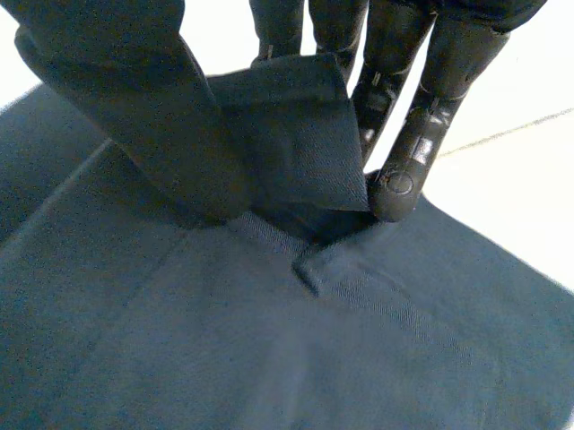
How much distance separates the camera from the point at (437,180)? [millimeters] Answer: 798 mm
